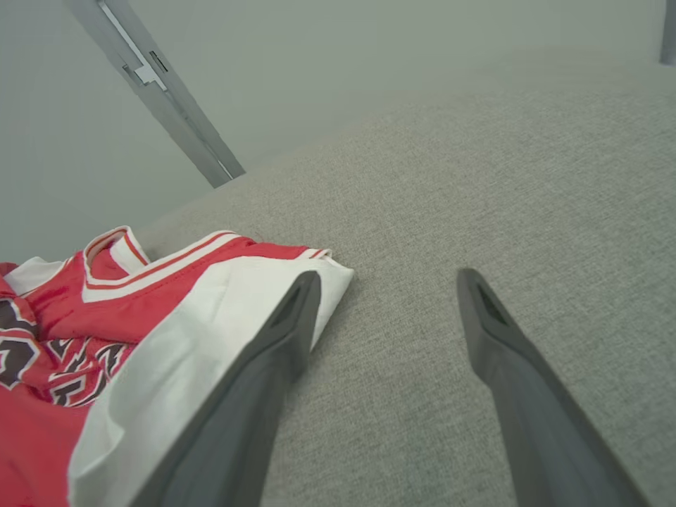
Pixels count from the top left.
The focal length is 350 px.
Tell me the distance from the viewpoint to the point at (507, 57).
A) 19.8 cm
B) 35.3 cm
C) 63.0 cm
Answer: B) 35.3 cm
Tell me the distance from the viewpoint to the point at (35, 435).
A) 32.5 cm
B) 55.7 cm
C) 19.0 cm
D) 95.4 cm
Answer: C) 19.0 cm
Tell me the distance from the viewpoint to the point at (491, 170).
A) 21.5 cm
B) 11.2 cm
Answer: A) 21.5 cm
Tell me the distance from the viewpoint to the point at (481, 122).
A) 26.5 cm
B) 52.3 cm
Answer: A) 26.5 cm
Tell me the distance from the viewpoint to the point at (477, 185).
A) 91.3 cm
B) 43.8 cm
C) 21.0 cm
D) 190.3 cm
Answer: C) 21.0 cm
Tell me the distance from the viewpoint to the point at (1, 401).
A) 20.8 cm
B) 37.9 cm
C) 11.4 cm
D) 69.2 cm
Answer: A) 20.8 cm
